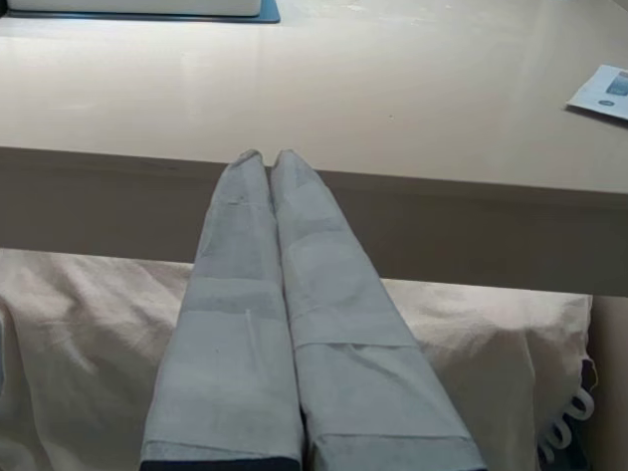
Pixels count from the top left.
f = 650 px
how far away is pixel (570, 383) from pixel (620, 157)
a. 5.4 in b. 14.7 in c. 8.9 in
b
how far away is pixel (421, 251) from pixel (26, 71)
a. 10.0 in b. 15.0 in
b
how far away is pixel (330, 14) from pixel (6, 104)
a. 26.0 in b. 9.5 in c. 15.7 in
c
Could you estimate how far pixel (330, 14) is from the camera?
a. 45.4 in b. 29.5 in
b
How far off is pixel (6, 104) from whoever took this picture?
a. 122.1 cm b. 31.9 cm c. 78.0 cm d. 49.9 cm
d
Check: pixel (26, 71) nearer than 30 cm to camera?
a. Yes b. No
b
